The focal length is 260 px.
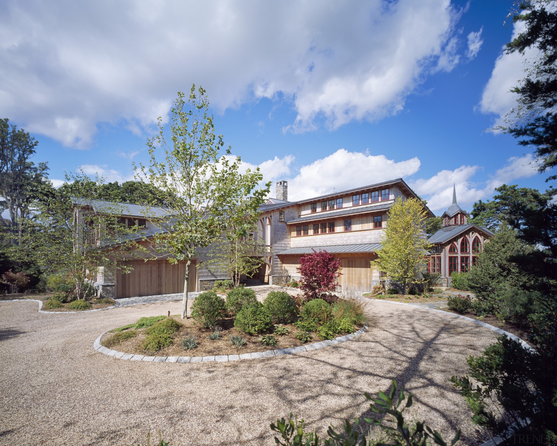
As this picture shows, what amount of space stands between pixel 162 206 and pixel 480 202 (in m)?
41.1

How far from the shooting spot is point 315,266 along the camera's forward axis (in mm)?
9992

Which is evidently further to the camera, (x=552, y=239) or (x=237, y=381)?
(x=237, y=381)

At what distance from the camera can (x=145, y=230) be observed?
19.7m

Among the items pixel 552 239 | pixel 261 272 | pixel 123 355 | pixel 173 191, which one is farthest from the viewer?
pixel 261 272

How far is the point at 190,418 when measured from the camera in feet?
12.9

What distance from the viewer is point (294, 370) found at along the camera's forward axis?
5.53m

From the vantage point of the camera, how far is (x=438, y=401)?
4.41 m

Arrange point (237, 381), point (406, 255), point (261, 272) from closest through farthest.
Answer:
point (237, 381) → point (406, 255) → point (261, 272)

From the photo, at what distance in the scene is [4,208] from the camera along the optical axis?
95.1ft

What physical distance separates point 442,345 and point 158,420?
708cm

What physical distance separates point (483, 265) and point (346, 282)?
10.1 metres

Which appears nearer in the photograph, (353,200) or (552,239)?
(552,239)

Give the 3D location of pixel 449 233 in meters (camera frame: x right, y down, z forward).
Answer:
(15.35, 0.91, 23.61)

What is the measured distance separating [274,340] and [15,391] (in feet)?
16.9

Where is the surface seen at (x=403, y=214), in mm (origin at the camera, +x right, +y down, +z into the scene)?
(7398, -509, 15539)

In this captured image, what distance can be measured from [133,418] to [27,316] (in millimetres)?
11014

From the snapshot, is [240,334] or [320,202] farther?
[320,202]

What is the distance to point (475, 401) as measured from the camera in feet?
10.5

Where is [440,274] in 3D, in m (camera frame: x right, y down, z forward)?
(13.01, 4.14, 21.14)

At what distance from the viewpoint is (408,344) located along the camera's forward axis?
7.25m

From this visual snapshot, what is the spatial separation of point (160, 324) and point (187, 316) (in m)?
1.86

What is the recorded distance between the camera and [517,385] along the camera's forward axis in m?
3.36
